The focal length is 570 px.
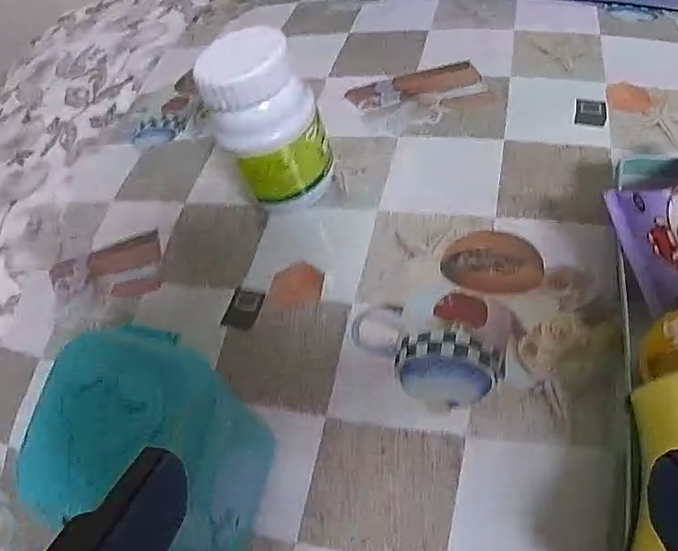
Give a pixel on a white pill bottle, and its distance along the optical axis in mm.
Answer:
(269,122), 278 mm

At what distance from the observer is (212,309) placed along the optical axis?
1.025 ft

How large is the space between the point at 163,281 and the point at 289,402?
0.120 metres

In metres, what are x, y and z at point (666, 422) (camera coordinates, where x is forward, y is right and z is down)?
(0.163, 0.110, 0.050)

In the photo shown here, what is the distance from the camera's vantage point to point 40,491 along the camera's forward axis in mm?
179

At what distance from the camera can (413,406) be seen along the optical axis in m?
0.253

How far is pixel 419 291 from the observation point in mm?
286

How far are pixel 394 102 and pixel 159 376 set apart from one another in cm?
25.7

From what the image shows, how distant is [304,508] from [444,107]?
0.261 metres

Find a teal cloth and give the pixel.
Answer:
(140, 435)

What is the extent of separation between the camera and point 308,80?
0.409 meters

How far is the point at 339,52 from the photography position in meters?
0.421

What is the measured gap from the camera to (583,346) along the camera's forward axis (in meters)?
0.246

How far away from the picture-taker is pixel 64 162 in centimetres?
44.1

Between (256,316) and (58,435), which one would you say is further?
(256,316)

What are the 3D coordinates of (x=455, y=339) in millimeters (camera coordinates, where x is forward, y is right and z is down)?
(266, 56, 31)

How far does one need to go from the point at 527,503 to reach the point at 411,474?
0.053 metres

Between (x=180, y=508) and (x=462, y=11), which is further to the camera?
(x=462, y=11)

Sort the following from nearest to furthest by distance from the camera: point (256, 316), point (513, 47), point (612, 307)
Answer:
1. point (612, 307)
2. point (256, 316)
3. point (513, 47)
